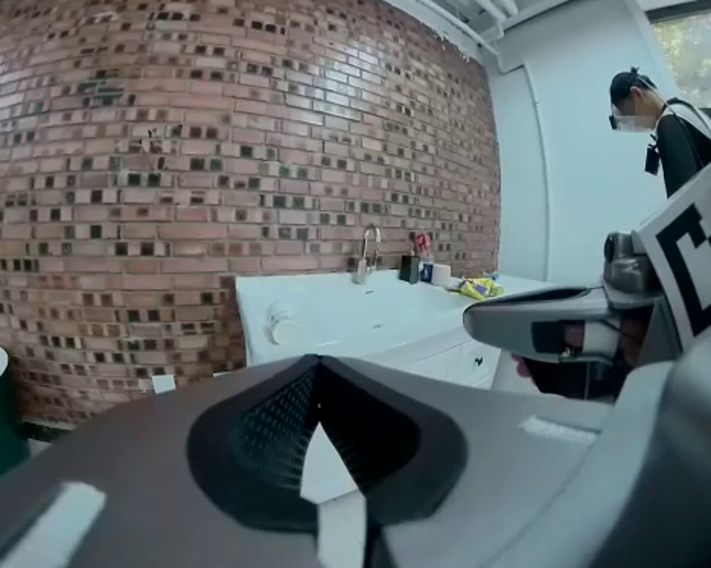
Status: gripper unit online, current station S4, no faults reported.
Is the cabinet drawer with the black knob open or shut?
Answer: shut
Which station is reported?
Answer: station S4
Estimate the true distance between the point at <315, 61> and the spot seen at <282, 329>. Measure in centimetres.
Answer: 110.0 cm.
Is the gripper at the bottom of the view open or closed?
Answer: closed
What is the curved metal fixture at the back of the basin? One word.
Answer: faucet
How far from the camera would you say the spot seen at <282, 329> is? Measure in centimetres.
Answer: 44.9 cm.
